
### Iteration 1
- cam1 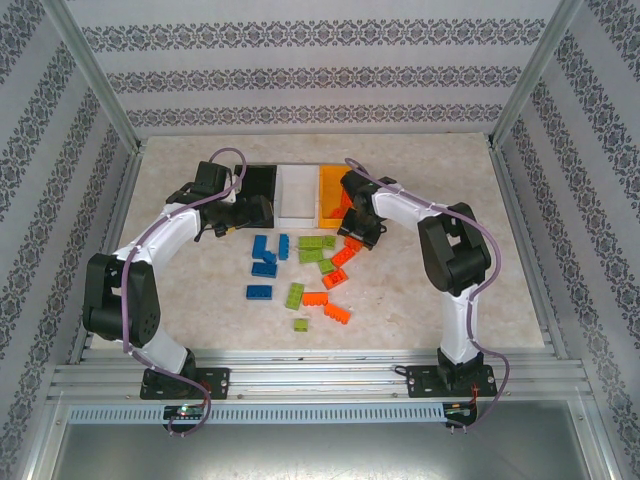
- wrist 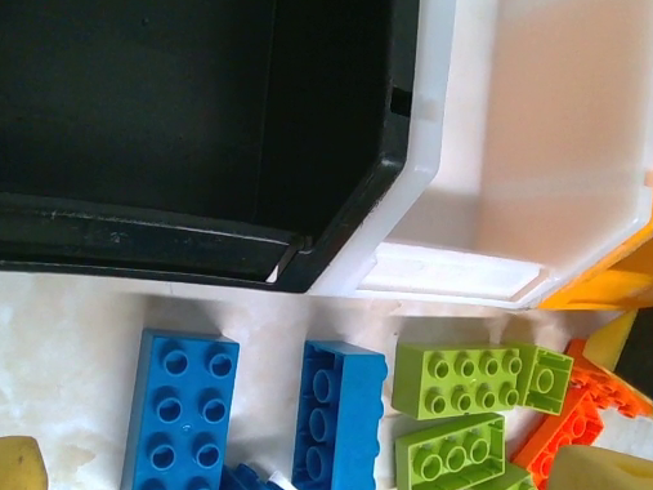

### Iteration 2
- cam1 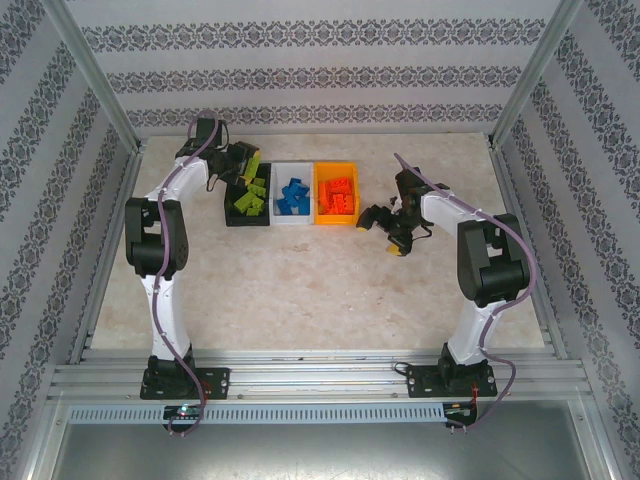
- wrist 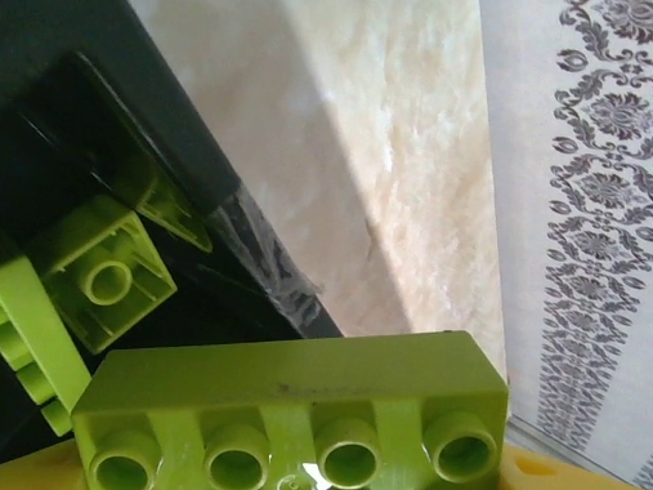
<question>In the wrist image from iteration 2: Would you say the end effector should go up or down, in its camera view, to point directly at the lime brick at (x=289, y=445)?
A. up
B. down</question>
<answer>A. up</answer>
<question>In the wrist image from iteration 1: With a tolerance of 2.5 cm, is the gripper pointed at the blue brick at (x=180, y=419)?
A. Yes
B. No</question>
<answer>B. No</answer>
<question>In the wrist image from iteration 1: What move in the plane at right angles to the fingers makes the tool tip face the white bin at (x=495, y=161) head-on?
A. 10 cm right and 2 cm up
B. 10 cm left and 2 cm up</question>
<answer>A. 10 cm right and 2 cm up</answer>
